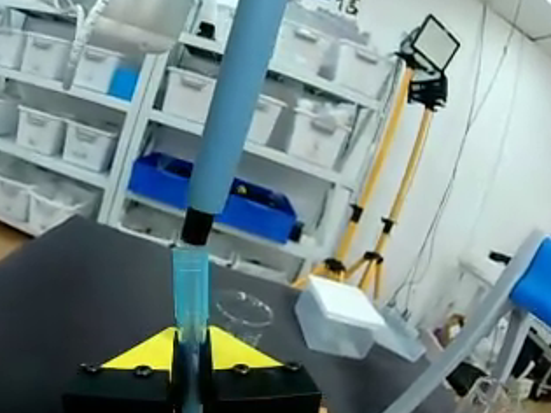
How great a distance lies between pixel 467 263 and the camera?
224.6 cm

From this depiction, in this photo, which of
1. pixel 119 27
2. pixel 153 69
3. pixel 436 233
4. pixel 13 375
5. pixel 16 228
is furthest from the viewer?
pixel 436 233

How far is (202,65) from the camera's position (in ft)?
6.79

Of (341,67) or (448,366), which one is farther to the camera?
(341,67)

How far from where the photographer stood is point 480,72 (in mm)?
2353

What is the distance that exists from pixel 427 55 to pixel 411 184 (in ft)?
3.43

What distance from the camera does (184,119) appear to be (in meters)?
1.74

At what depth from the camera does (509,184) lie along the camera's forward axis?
100.76 inches

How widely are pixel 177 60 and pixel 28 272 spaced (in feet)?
5.98

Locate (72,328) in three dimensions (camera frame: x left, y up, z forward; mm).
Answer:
(209, -133, 334)

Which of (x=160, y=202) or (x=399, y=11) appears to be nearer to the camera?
(x=160, y=202)

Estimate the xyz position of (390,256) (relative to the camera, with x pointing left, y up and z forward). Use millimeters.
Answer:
(-831, -348, 2527)

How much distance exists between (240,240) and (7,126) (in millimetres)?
1624

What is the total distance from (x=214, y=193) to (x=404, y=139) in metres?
2.49

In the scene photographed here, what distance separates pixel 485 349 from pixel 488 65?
2037 millimetres

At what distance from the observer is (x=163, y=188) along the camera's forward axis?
174.5 centimetres

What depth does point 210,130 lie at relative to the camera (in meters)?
0.08

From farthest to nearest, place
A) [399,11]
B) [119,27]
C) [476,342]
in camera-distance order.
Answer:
[399,11]
[476,342]
[119,27]

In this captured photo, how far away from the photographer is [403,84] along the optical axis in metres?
1.71

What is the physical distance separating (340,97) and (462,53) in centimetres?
131.6

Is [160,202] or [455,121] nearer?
[160,202]

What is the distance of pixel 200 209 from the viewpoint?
87 mm

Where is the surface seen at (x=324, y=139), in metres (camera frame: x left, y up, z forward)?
(-0.247, 0.327, 1.795)
